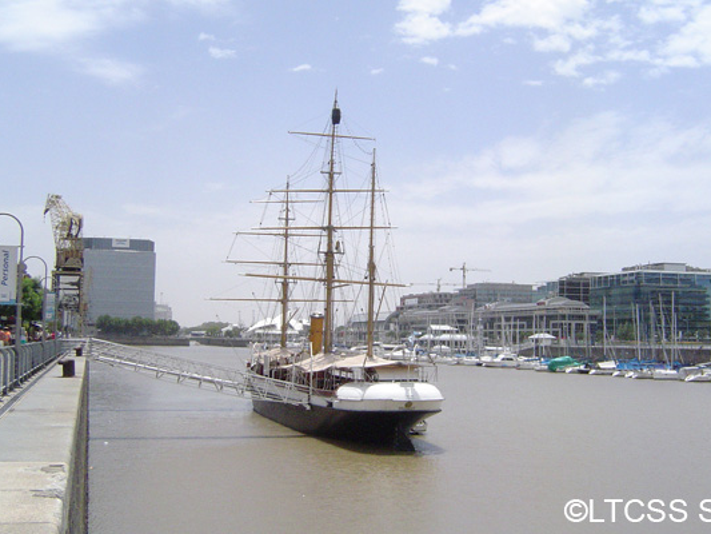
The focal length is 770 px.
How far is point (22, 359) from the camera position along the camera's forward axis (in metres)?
27.4

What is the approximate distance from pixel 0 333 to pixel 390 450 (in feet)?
65.0

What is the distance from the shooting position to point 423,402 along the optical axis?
30.3 meters

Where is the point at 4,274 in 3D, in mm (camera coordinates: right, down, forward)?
(-12797, 269, 28129)

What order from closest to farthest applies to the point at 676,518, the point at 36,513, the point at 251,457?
the point at 36,513, the point at 676,518, the point at 251,457

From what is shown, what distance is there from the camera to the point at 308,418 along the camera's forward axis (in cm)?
3440

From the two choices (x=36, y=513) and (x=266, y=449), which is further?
(x=266, y=449)

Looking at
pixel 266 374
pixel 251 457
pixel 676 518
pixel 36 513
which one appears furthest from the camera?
pixel 266 374

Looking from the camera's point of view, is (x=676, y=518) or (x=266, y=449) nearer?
(x=676, y=518)

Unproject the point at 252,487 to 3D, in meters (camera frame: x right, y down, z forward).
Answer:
(-3.16, 6.79, 23.72)

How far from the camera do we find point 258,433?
119ft

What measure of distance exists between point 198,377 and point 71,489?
2711 centimetres

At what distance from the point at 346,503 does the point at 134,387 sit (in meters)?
46.4

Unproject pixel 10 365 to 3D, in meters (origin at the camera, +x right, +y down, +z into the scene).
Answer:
(-10.31, 2.93, 23.02)

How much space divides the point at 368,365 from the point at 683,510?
13.1 m

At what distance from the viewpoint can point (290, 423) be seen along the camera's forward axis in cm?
3747

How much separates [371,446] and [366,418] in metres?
1.85

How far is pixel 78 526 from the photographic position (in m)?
15.0

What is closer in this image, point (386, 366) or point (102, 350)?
point (386, 366)

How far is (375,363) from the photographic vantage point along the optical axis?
31.7 meters

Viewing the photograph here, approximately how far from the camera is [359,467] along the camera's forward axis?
2756cm

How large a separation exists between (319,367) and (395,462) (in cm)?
748

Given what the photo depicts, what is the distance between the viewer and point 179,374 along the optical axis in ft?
129
